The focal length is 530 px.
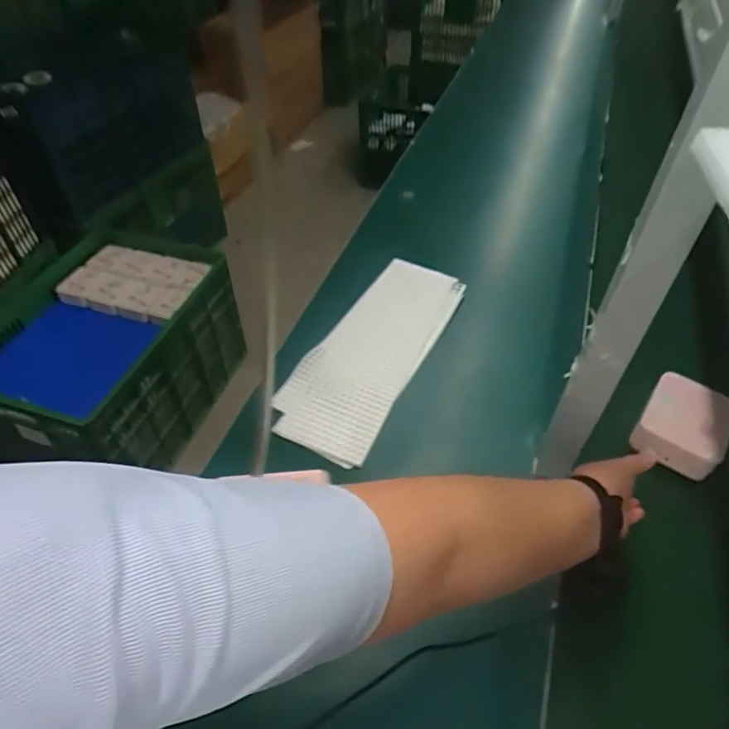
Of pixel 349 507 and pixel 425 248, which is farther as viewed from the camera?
pixel 425 248

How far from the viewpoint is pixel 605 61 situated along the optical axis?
1333 millimetres

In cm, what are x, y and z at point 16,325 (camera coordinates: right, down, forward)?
(-93.7, -10.6, 143.6)

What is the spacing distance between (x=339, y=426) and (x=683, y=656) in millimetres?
469

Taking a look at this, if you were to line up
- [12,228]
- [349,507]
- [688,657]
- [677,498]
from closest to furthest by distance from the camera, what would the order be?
1. [349,507]
2. [688,657]
3. [677,498]
4. [12,228]

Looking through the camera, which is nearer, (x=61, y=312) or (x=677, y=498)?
(x=677, y=498)

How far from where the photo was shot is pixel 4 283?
141.9cm

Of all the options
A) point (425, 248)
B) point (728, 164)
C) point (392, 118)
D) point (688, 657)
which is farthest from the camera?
point (392, 118)

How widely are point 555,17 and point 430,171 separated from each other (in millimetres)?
1676

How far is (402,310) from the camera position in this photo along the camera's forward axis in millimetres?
838

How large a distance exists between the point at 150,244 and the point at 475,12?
146.4 centimetres

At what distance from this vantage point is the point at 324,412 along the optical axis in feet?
2.420

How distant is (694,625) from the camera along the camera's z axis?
0.586 m

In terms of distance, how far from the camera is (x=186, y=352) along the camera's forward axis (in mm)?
1446

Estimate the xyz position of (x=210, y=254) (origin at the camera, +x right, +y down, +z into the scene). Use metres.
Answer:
(-0.445, -0.316, 1.535)

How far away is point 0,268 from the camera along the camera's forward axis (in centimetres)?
143.2

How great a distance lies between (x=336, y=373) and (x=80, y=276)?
1.120 meters

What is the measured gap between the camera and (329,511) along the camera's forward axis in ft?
0.931

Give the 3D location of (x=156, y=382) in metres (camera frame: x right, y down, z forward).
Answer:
(-0.515, 0.044, 1.317)

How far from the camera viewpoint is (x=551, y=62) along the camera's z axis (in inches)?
91.38

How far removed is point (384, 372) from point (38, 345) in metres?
1.139

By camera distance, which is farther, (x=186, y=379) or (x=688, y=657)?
(x=186, y=379)

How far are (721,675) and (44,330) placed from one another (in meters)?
1.584
